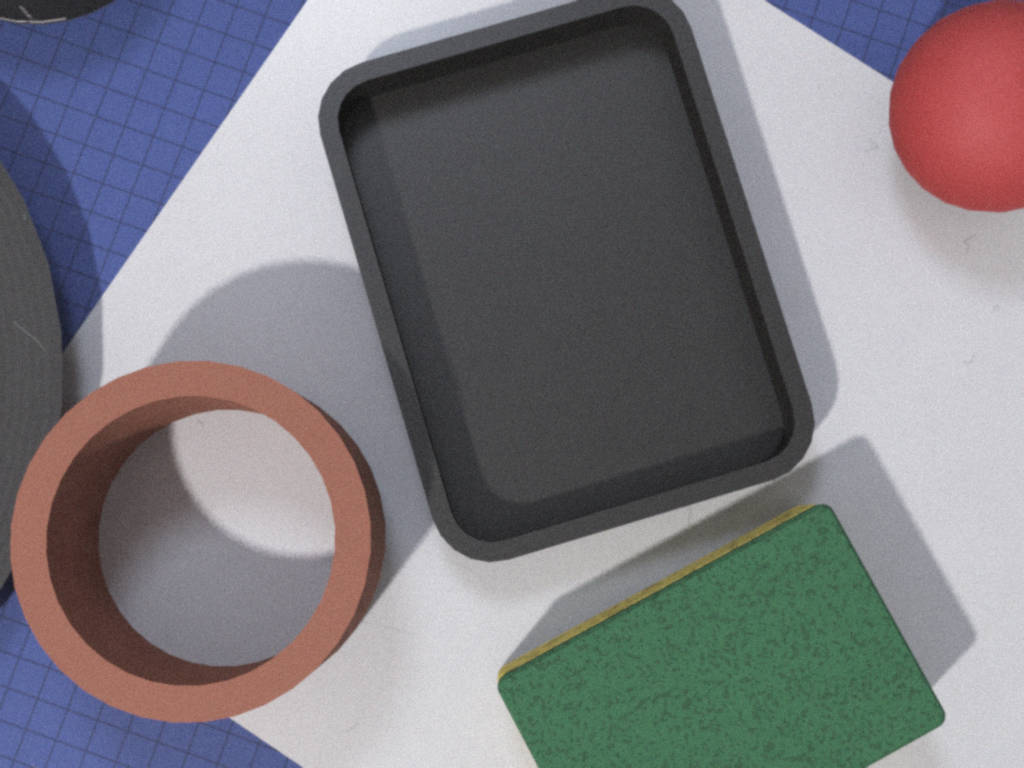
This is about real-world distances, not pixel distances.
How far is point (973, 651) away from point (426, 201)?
0.211 m

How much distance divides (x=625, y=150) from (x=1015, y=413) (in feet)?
0.466

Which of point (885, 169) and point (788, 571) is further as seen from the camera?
point (885, 169)

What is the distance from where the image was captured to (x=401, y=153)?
42.2cm

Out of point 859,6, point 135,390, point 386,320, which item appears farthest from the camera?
point 859,6

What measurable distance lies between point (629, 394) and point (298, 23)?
15.3 centimetres

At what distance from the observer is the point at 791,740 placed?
37.9 centimetres

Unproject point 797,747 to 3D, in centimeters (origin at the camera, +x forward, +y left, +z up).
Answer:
(37.9, -7.8, -9.9)

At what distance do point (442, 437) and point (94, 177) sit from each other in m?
0.133

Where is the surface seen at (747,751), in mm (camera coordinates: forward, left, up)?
(379, -64, -100)

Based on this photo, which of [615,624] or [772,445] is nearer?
[615,624]

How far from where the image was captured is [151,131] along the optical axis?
425 millimetres

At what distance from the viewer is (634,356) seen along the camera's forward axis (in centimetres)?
41.7

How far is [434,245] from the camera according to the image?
41.9 centimetres

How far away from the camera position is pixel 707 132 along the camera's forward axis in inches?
16.01

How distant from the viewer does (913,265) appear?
423mm

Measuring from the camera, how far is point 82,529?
1.302 ft
